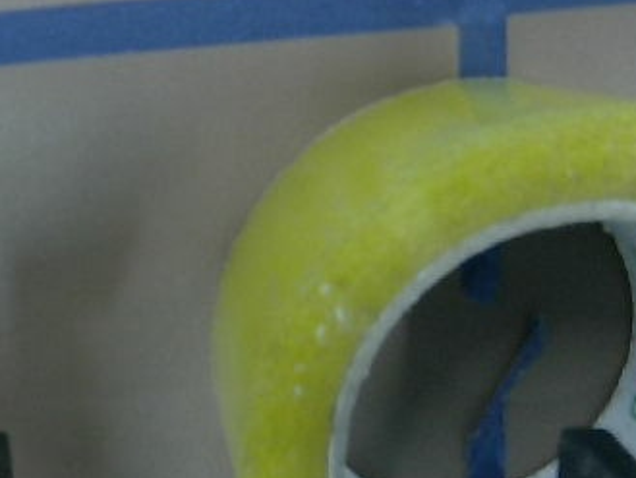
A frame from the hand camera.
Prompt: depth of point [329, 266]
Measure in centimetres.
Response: 13.8 centimetres

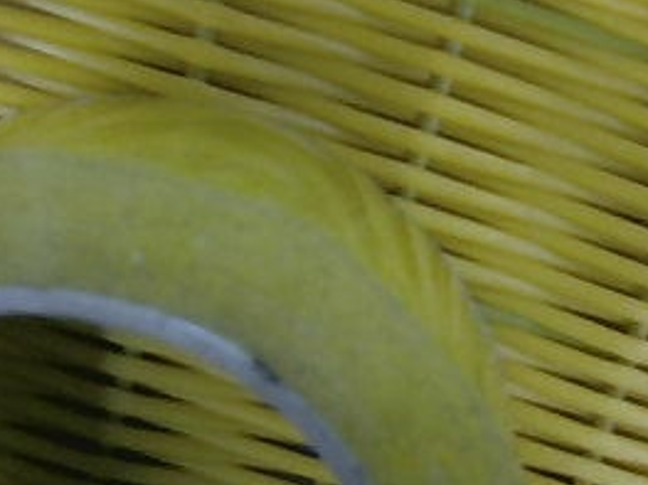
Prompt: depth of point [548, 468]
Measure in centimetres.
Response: 18.1 centimetres

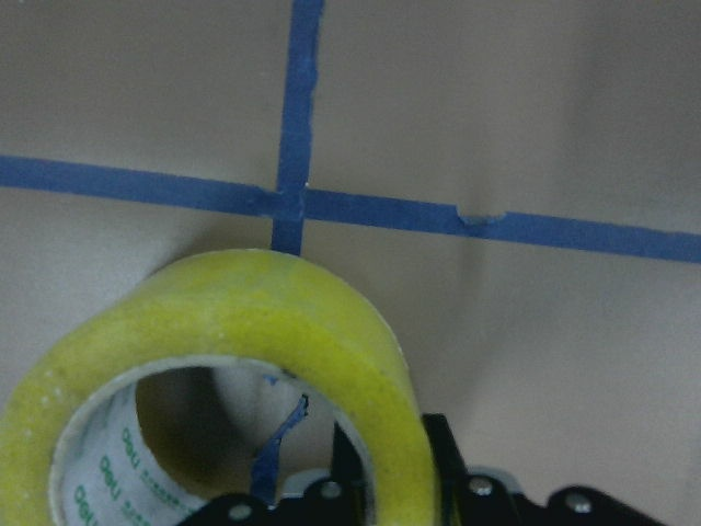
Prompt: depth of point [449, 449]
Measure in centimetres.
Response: 13.4 centimetres

